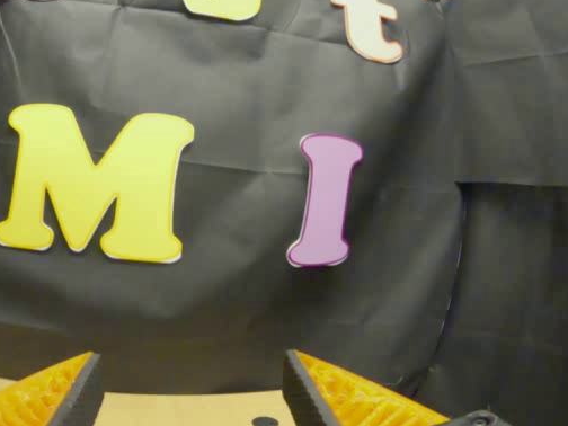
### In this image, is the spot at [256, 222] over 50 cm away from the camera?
Yes

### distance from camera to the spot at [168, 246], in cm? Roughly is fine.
Approximately 60 cm

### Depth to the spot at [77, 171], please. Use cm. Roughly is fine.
Approximately 54 cm

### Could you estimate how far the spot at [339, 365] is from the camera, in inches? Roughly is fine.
Approximately 32 in

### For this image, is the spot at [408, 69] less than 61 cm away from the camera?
No

